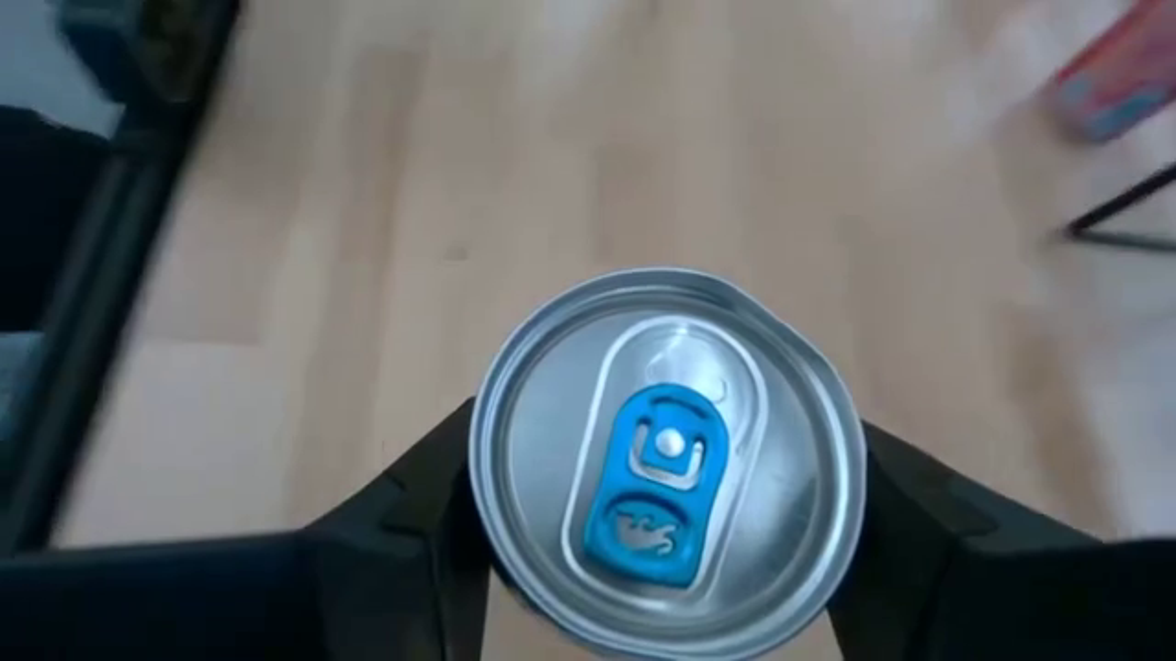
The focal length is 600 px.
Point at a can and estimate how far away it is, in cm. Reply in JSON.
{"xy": [667, 447], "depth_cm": 8.1}
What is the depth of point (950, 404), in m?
0.305
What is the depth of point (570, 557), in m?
0.077
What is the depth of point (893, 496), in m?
0.072
